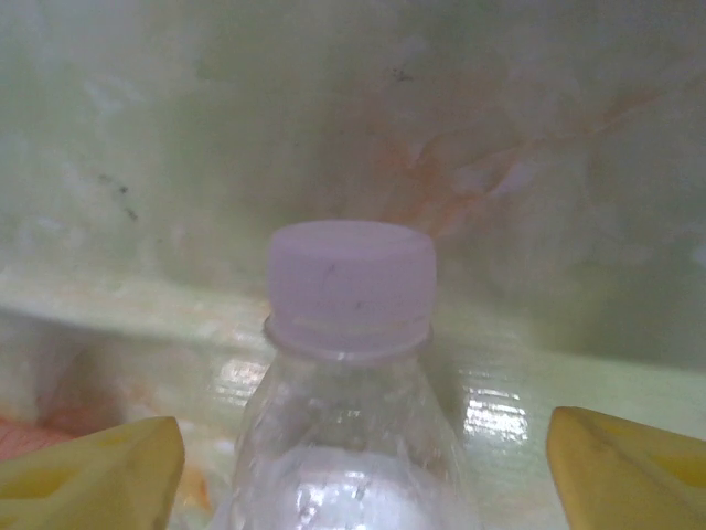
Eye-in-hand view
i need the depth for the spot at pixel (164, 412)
~14.2 centimeters
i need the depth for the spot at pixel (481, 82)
~9.9 centimeters
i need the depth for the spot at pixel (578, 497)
~8.2 centimeters
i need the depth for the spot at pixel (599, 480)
~7.5 centimeters
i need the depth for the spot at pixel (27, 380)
~15.1 centimeters
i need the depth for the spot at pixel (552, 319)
~10.9 centimeters
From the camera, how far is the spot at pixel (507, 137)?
~10.0 centimeters
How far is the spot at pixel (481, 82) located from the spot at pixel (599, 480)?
~8.5 centimeters
